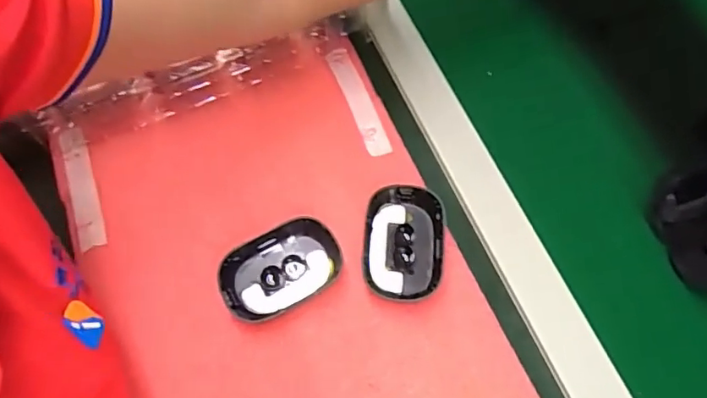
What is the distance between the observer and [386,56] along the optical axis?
0.486m

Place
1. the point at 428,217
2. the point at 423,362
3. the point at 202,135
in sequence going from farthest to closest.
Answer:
the point at 202,135 → the point at 428,217 → the point at 423,362

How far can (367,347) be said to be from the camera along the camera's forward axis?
38.2 cm

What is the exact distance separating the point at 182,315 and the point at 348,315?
121mm

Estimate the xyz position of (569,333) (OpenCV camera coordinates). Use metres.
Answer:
(0.158, 0.098, 0.394)

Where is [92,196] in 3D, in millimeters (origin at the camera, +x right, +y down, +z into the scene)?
(-209, -2, 432)

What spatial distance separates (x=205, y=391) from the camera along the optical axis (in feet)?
1.202

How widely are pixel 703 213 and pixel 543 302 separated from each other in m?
0.154

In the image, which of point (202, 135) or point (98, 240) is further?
point (202, 135)

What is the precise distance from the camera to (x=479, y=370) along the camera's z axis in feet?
1.227

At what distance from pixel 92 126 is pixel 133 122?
35 mm

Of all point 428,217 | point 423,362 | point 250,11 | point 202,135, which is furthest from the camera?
point 202,135

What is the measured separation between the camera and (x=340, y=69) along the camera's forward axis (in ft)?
1.557

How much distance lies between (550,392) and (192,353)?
0.254 m

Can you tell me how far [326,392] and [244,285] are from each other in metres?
0.095

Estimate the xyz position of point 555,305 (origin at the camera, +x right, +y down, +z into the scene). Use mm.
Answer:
(150, 79, 401)

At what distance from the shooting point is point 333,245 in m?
0.395

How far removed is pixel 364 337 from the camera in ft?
1.264

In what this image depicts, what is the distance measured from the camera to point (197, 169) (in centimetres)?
45.5

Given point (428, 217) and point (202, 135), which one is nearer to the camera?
point (428, 217)

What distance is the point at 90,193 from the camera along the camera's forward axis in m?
0.434

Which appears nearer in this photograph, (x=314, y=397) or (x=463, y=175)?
(x=314, y=397)

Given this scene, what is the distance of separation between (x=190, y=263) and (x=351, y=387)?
15.2cm
